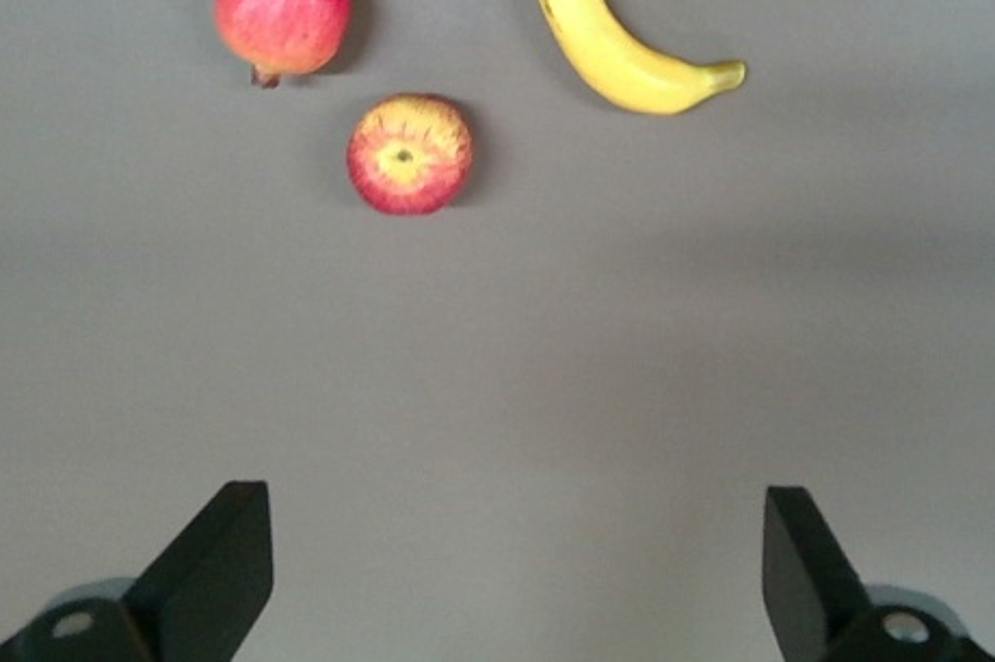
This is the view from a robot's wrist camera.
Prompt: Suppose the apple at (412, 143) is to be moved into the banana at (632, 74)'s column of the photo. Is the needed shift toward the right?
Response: yes

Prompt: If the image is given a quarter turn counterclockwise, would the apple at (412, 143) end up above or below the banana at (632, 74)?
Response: below

